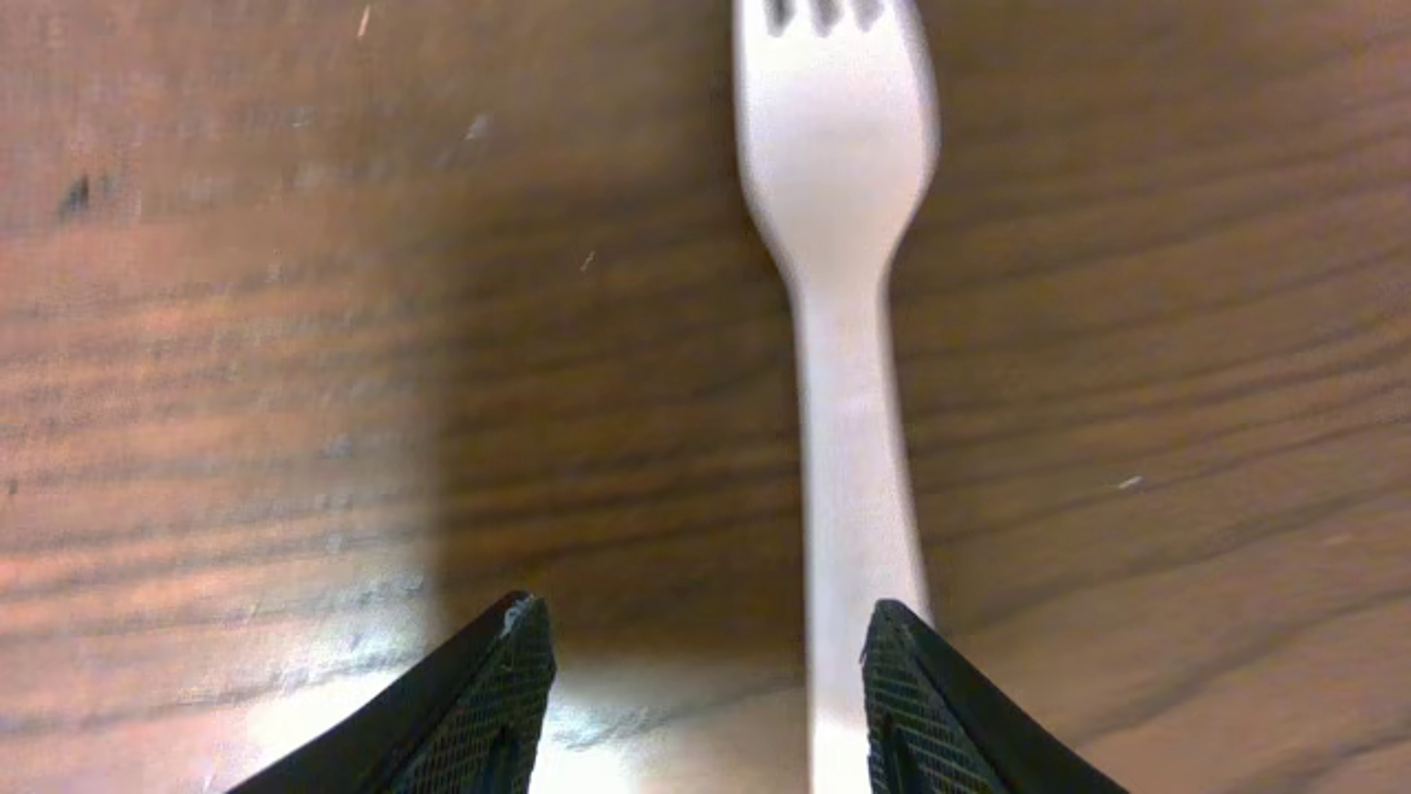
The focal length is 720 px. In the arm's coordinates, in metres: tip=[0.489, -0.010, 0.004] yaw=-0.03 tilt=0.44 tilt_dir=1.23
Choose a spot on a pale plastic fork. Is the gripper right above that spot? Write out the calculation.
Pale plastic fork: pixel (834, 98)
Going straight down, the gripper lands at: (686, 626)
Offset right in the image ≈ 0.019 m
Offset up in the image ≈ 0.076 m
Image right, in the arm's axes = (cos(yaw), sin(yaw)) = (cos(-0.03), sin(-0.03)) = (1.000, -0.030)
Image up, in the arm's axes = (-sin(yaw), cos(yaw)) = (0.030, 1.000)
Move = offset right × image right + offset up × image up = 0.019 × (1.000, -0.030) + 0.076 × (0.030, 1.000) = (0.021, 0.075) m
Target = tip + move = (0.489, -0.010) + (0.021, 0.075) = (0.510, 0.065) m
Distance to move = √(0.021² + 0.075²) = 0.078 m
Lined up (within 0.02 m)? 0.078 ≥ 0.02, so no
